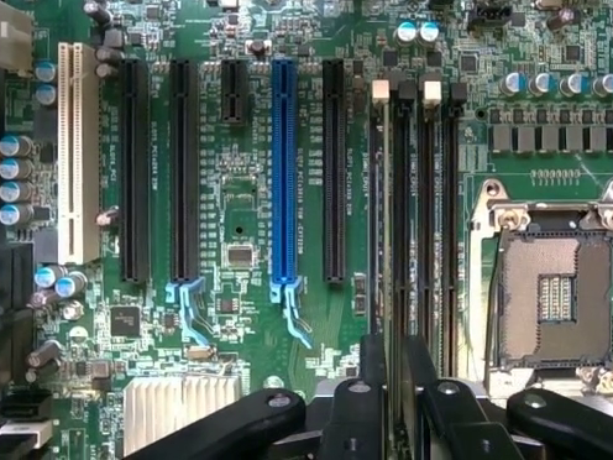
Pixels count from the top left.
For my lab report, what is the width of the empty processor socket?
49 millimetres

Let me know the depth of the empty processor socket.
209 millimetres

